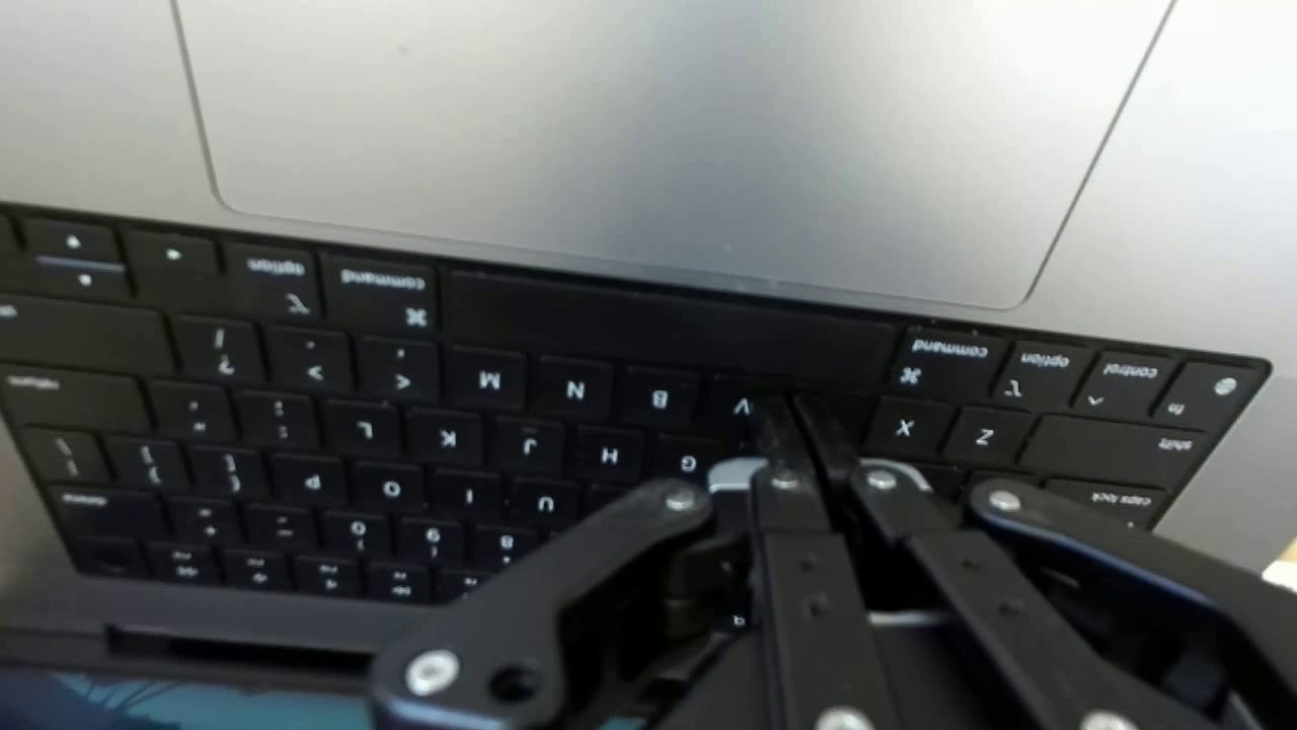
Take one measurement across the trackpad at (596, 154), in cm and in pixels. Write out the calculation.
Real size ~ 16.0 cm
Edges: (210, 154), (1093, 154)
Size in pixels = 1093 - 210 = 883 px
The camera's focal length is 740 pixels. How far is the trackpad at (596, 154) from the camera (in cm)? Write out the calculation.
Distance from the camera = focal length * real size / size in pixels = 740 * 16.0 / 883 = 13.4 cm
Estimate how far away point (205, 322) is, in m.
0.15
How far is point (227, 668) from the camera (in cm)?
21.4
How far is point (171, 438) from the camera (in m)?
0.17
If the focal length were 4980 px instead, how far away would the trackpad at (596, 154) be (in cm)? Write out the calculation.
Distance from the camera = focal length * real size / size in pixels = 4980 * 16.0 / 883 = 90.2 cm
